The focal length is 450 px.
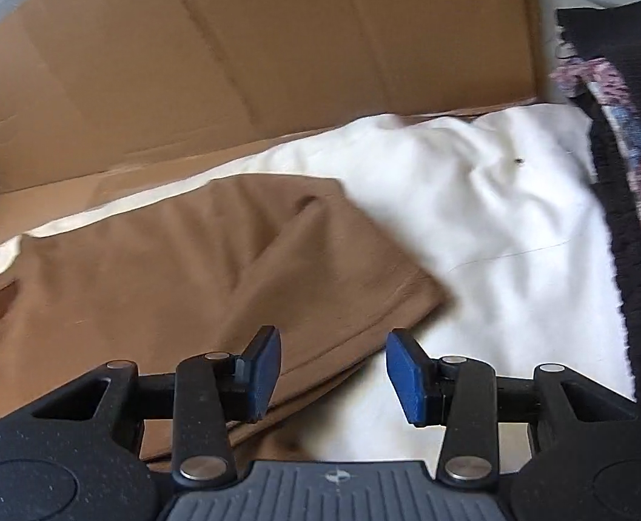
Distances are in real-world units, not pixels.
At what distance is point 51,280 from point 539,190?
1.158 feet

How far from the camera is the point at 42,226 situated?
40.7cm

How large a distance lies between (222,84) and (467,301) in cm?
26.3

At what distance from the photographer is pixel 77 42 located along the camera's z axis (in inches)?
13.23

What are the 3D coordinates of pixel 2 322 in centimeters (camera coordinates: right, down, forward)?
(-27.0, 5.8, 31.0)

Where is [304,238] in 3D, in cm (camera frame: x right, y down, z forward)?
(-0.8, -1.2, 24.2)

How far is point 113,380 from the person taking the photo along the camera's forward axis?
0.082 metres

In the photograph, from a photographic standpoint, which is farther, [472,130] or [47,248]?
[47,248]

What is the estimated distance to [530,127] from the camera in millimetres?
234

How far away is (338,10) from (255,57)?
0.078 metres

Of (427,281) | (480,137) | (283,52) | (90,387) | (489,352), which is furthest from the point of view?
(283,52)

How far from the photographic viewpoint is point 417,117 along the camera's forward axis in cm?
31.5

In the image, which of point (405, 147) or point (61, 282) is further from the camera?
point (61, 282)

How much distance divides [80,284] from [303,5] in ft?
0.838

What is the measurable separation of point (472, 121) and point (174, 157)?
282 mm

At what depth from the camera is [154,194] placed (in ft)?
1.150

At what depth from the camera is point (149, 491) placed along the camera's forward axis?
51 millimetres

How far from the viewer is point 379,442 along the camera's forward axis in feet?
0.545

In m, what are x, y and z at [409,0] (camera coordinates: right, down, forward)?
(0.055, -0.164, 0.246)

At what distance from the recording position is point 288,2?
266 mm

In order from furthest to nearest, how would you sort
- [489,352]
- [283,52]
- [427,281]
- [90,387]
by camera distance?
1. [283,52]
2. [427,281]
3. [489,352]
4. [90,387]

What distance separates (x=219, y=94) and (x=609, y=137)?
0.307 meters
